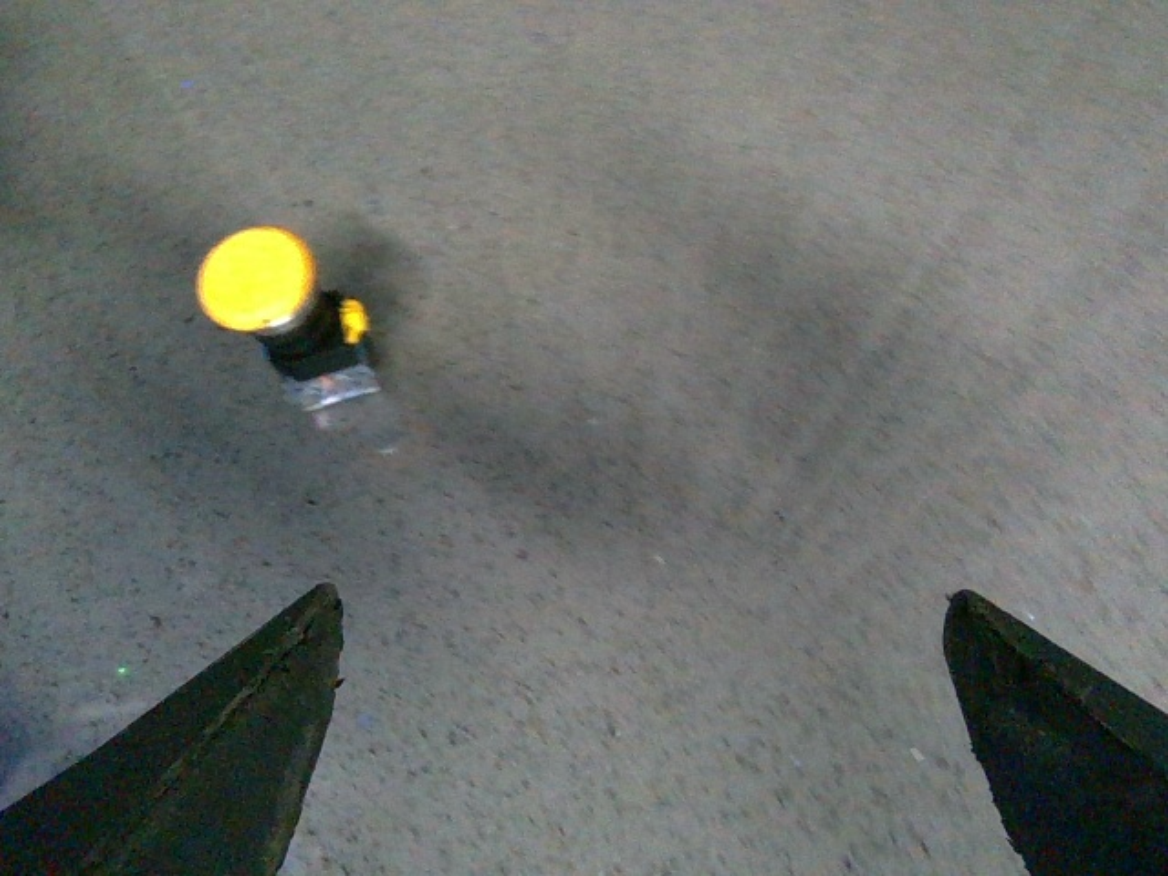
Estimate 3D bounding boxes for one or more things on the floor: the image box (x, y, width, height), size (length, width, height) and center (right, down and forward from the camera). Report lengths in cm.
clear bottle with yellow cap: [197, 226, 203, 227], [5.6, 4.0, 7.0], [-9.8, -3.5, 26.8] cm

